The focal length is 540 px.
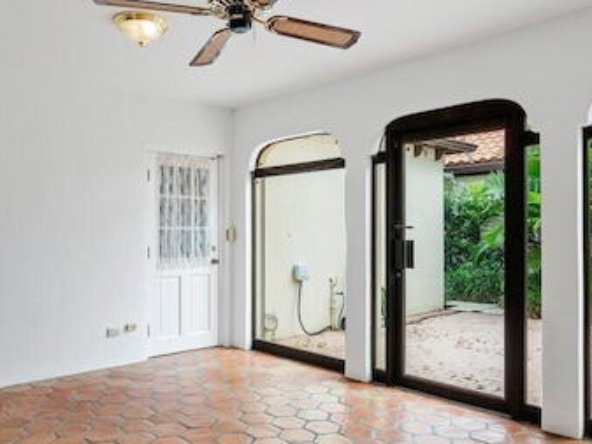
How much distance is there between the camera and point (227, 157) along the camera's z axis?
5.94 m

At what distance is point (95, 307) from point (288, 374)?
1861 mm

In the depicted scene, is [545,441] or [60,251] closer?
[545,441]

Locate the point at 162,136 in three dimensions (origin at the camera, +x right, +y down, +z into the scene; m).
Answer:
(-1.35, -0.86, 5.41)

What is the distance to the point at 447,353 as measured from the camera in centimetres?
460

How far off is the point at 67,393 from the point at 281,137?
304cm

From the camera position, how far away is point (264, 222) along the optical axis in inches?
232

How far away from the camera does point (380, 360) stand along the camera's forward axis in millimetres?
4595

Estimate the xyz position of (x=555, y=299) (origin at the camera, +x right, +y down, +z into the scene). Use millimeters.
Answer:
(1638, 496, 3524)

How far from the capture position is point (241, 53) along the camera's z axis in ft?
13.5

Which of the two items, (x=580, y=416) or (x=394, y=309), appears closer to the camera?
(x=580, y=416)

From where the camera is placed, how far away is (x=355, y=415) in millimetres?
3745

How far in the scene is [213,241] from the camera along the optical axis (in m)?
5.90

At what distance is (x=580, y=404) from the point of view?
134 inches

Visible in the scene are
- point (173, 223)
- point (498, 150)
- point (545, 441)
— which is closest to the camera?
point (545, 441)

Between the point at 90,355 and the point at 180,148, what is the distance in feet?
7.27

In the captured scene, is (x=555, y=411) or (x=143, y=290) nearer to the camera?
(x=555, y=411)

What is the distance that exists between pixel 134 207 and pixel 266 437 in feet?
8.93

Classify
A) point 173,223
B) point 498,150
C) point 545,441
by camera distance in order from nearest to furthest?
point 545,441 < point 498,150 < point 173,223

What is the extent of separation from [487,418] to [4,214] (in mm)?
3985

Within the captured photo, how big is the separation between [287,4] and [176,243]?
3016 mm

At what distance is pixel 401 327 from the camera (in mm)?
4459

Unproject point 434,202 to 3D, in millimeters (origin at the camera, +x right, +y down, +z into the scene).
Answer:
(1099, -148, 4425)
